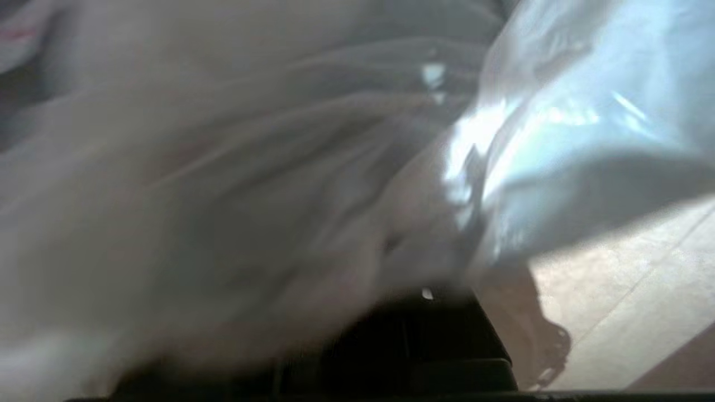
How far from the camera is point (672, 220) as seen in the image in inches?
16.01

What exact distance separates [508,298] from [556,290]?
0.212ft

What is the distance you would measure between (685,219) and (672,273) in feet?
0.327

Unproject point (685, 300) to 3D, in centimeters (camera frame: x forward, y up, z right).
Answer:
(49.4, -13.7, 45.7)

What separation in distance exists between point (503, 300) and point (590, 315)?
14.1cm

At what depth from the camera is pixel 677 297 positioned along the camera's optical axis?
1.609 feet

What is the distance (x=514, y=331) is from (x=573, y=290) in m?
0.109

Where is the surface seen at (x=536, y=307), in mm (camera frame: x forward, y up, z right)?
(502, -147, 252)

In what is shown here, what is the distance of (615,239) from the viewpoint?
1.401 ft

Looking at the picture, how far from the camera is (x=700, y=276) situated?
46.5 cm

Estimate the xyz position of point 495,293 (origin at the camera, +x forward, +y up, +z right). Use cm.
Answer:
(48.6, -12.4, 18.7)

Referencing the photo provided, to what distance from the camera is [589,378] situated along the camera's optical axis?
0.618m

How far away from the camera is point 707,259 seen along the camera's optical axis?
0.447 meters

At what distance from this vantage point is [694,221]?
40.8cm

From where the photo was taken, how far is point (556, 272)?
459 millimetres

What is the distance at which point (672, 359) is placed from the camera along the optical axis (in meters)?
0.583
